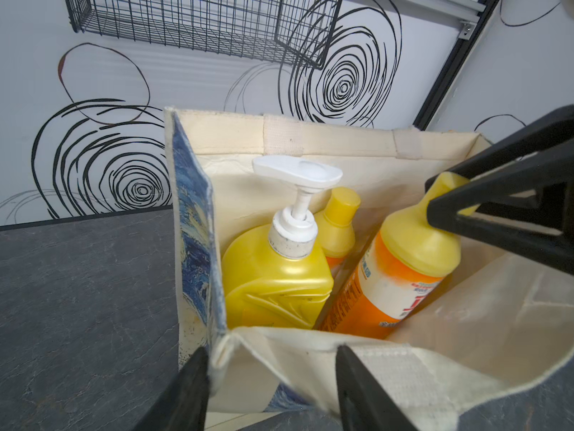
### Depth estimate for the small yellow dish soap bottle near (411, 253), please.
roughly 16.2 centimetres

### Depth estimate for the surface at (104, 277), please.
roughly 36.0 centimetres

### Depth estimate for the surface at (144, 137), please.
roughly 44.6 centimetres

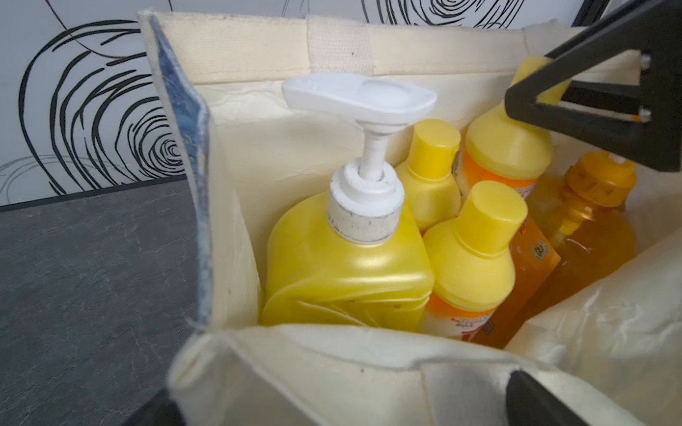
### Depth estimate for the surface at (103, 2), please.
roughly 37.1 centimetres

### Depth estimate for the surface at (70, 9), please.
roughly 36.6 centimetres

### Depth estimate for the surface at (371, 241), please.
roughly 15.0 centimetres

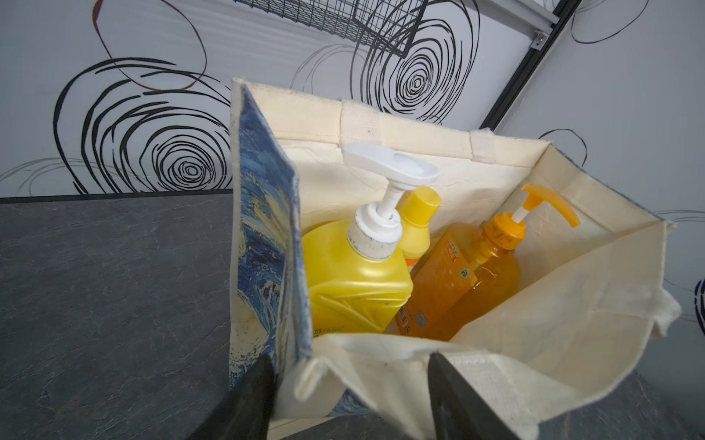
### Depth estimate for the orange pump bottle near (477, 274), please.
roughly 26.8 centimetres

### Depth estimate for the yellow white-pump bottle near (355, 274), please.
roughly 16.6 centimetres

### Depth estimate for the small yellow bottle near (418, 224), please.
roughly 22.6 centimetres

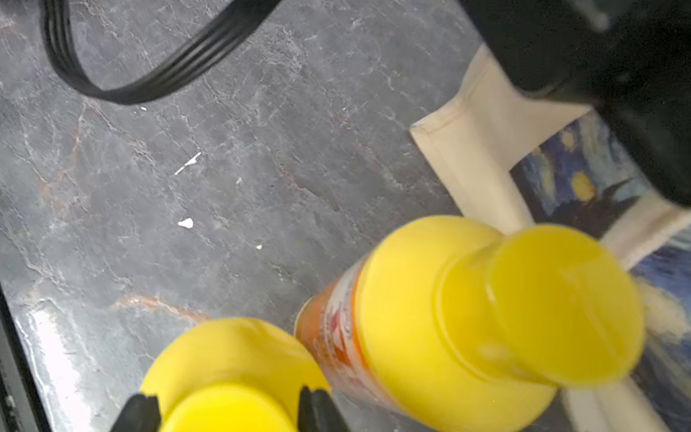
### Depth estimate for the surface at (278, 311), please.
roughly 31.9 centimetres

### Depth estimate for the surface at (0, 229), please.
roughly 28.8 centimetres

### Depth estimate for the surface at (562, 78), please.
roughly 7.8 centimetres

